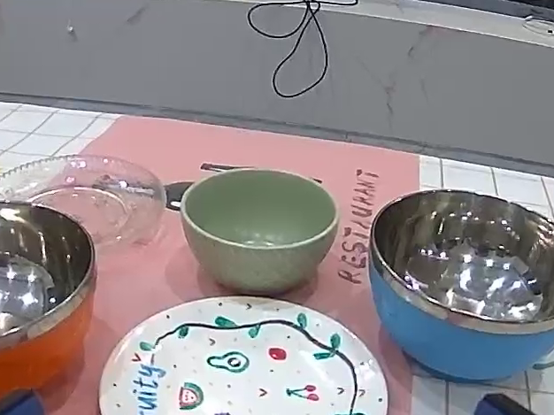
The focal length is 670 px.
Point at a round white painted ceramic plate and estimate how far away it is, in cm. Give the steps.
Location: (239, 400)
Edges: (100, 399), (387, 399)
Span in pixels = 387 - 100 = 287 px
Actual span ≈ 14.5 cm
Distance from the camera = focal length · actual span / span in pixels = 670 · 14.5 / 287 = 33.9 cm
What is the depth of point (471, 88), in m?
1.469
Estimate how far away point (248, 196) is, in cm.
44.3
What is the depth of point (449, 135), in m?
1.539
